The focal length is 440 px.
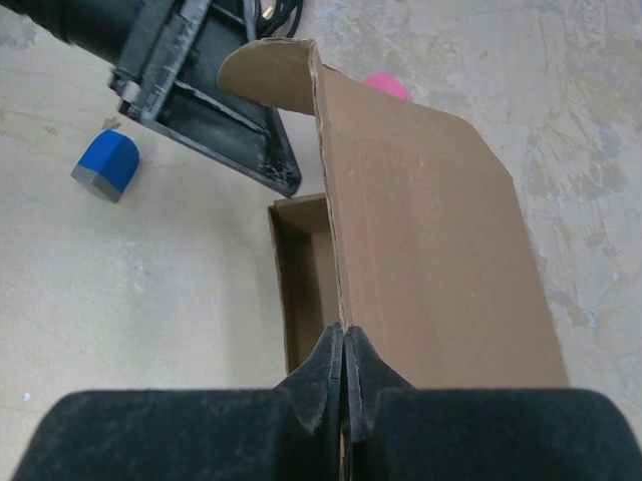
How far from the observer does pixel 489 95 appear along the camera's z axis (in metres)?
0.421

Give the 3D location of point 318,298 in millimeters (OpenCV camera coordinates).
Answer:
(-1, 48, 362)

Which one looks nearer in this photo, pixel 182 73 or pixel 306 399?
pixel 306 399

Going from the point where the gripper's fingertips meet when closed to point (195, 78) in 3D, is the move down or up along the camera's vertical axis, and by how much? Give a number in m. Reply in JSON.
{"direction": "up", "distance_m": 0.105}

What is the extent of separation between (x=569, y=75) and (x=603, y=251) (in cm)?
18.6

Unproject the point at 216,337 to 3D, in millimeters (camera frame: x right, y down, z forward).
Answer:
(-84, 79, 360)

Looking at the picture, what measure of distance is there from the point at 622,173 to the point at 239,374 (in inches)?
15.54

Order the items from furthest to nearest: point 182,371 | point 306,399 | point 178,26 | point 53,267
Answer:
point 53,267 > point 182,371 > point 178,26 > point 306,399

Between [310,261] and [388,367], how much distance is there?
0.888ft

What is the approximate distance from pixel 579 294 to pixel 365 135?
258 mm

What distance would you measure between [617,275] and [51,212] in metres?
0.501

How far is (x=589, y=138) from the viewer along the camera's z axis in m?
0.406

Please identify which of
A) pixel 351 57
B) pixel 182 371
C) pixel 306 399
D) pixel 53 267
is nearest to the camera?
pixel 306 399

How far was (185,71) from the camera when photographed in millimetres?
209

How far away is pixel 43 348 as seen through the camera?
360 millimetres

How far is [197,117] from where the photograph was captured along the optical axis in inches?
8.47

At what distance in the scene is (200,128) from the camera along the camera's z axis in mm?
216

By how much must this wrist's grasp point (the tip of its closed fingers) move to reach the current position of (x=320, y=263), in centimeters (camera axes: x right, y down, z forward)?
(-0.8, -0.9, 22.2)

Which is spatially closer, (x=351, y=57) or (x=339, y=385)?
(x=339, y=385)

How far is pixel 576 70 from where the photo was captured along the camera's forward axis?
42.9 cm

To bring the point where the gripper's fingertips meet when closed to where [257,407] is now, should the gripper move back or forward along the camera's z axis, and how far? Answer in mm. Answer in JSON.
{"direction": "back", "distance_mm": 113}

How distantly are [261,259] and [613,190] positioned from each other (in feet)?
1.090

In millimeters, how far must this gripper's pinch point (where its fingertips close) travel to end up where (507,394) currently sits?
116

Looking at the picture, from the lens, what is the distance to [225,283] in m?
0.372

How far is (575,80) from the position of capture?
1.396 ft

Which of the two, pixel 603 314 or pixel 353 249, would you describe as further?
pixel 603 314

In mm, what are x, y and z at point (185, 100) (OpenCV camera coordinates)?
(-64, -67, 213)
